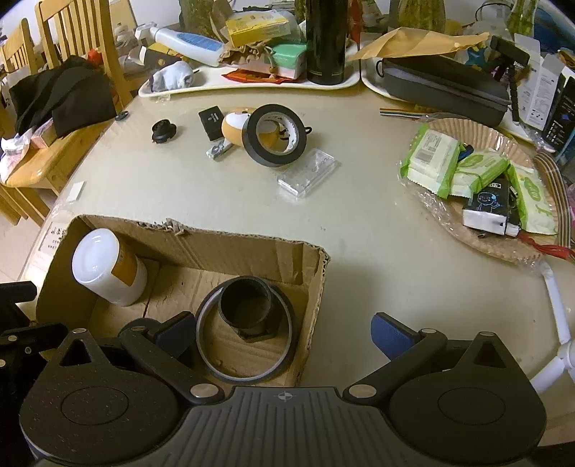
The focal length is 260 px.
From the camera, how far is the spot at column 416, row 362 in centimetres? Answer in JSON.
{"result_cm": 6.5}

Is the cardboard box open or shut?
The cardboard box is open.

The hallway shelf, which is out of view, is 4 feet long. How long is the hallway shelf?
4 feet long

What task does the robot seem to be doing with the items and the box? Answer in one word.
Packing

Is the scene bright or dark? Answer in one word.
Bright

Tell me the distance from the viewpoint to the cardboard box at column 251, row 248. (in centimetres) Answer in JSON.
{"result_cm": 18.5}

